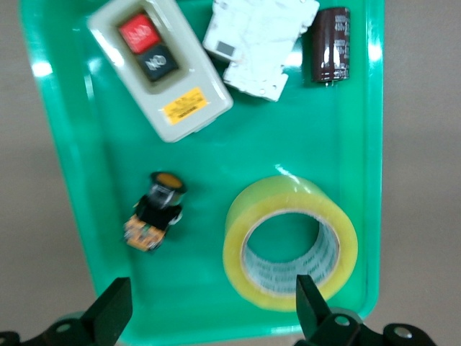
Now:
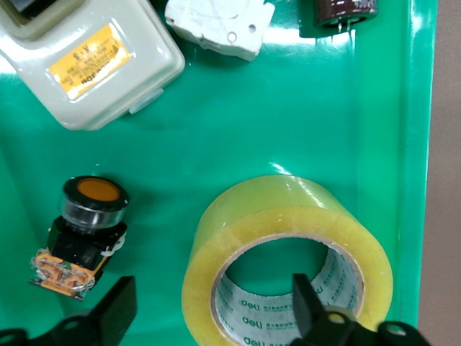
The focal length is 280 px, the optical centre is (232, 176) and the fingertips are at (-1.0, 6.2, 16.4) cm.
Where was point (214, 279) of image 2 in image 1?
[244, 238]
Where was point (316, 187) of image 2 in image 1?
[309, 183]
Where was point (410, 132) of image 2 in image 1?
[369, 150]
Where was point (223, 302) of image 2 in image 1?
[247, 259]
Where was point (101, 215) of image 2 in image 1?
[172, 196]
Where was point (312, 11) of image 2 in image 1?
[310, 73]
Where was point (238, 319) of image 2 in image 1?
[256, 272]
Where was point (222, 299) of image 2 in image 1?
[247, 257]
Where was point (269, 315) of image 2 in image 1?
[277, 273]
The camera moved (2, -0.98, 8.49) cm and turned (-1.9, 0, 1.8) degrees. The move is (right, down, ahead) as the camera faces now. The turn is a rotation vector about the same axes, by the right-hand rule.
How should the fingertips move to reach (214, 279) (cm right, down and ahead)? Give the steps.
Same point in image 1: (244, 238)
Lens distortion: small
With the camera's turn undone = (244, 238) rotated by (1.9, 0, -1.8) degrees = (246, 228)
Parallax in y = 228 - 279 = -51 px
Pixels from centre = 228 - 176 = 52 px
Depth = (focal length × move down - pixels from centre × move ahead) / parallax = (280 × (-0.98) - 52 × 8.49) / (-51) = (-274.4 - 441.48) / (-51) = -715.88 / (-51) = 14.0 cm
Right of the camera = (x - centre x) × depth / focal length = (214 - 232) × 14.0 / 280 = -0.9 cm
Down from the camera = (y - centre y) × depth / focal length = (279 - 176) × 14.0 / 280 = 5.2 cm
From the fingertips = (right, down, depth) - fingertips = (-0.9, 5.2, 14.0) - (-1.0, 6.2, 16.4) = (0.1, -1.0, -2.4) cm
Between the fingers? maybe
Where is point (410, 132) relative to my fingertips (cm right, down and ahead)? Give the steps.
Same point in image 1: (369, 150)
Lens distortion: small
With the camera's turn undone = (369, 150) rotated by (1.9, 0, -1.8) degrees = (369, 136)
Parallax in x = 369 - 410 = -41 px
Pixels from centre = 369 - 232 = 137 px
Depth = (focal length × move right - pixels from centre × move ahead) / parallax = (280 × 2 - 137 × 8.49) / (-41) = (560 - 1163.13) / (-41) = -603.13 / (-41) = 14.7 cm
Right of the camera = (x - centre x) × depth / focal length = (410 - 232) × 14.7 / 280 = 9.3 cm
Down from the camera = (y - centre y) × depth / focal length = (132 - 176) × 14.7 / 280 = -2.3 cm
From the fingertips = (right, down, depth) - fingertips = (9.3, -2.3, 14.7) - (-1.0, 6.2, 16.4) = (10.3, -8.5, -1.7) cm
Between the fingers? no
